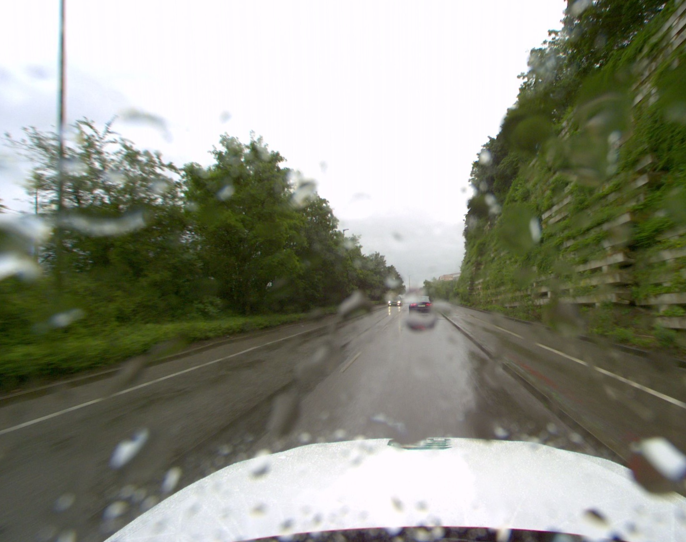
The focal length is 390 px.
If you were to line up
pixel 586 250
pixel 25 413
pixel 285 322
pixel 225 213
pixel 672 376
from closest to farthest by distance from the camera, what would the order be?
pixel 672 376, pixel 25 413, pixel 586 250, pixel 225 213, pixel 285 322

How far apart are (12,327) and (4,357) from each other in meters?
2.04

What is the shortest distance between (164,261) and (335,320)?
11.8 metres

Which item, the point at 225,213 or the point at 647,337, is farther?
the point at 225,213

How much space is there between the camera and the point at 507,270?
22936 mm

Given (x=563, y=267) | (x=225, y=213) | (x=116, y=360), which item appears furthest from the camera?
(x=225, y=213)

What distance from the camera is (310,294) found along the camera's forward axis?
1128 inches

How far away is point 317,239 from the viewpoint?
24990mm

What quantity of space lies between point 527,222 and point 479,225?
29.4m

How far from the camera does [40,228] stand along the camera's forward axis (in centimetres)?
1390

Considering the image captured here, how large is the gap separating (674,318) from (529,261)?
1161cm

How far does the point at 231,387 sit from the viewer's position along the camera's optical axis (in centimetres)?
676

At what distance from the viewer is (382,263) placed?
65824 mm

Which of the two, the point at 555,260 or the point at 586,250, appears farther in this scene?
the point at 555,260

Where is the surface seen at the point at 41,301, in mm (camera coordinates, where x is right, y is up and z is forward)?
(-6579, -729, 10131)

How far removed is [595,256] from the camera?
11536 millimetres

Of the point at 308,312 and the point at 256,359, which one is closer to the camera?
the point at 256,359

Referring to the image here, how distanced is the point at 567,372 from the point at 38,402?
8.17 metres

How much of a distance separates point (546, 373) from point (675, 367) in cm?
219

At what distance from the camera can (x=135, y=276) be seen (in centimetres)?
1351

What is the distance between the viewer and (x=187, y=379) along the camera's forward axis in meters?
7.80

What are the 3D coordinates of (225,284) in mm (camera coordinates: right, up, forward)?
(-4493, -574, 16756)

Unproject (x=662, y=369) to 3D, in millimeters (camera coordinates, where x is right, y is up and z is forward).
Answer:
(5230, -1589, 5423)
